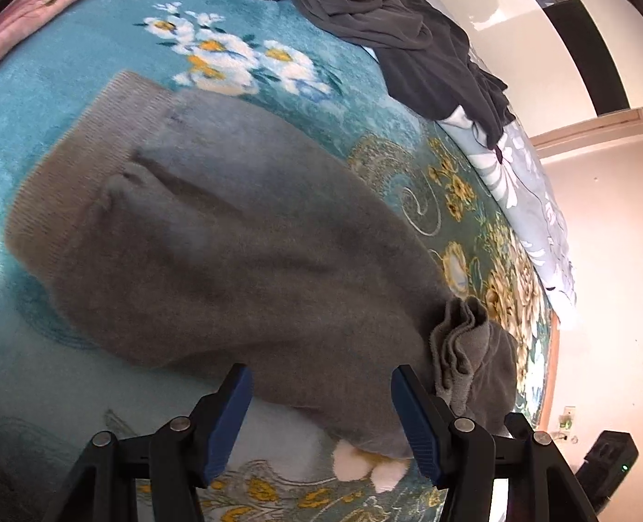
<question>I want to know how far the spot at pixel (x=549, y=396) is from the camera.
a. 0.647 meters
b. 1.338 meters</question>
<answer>a. 0.647 meters</answer>
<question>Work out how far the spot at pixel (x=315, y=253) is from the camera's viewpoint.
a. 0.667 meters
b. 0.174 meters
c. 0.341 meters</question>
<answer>b. 0.174 meters</answer>
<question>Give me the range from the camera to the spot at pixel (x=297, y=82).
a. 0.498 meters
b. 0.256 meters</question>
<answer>b. 0.256 meters</answer>
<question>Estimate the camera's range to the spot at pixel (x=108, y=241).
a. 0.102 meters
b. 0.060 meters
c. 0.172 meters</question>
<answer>a. 0.102 meters</answer>
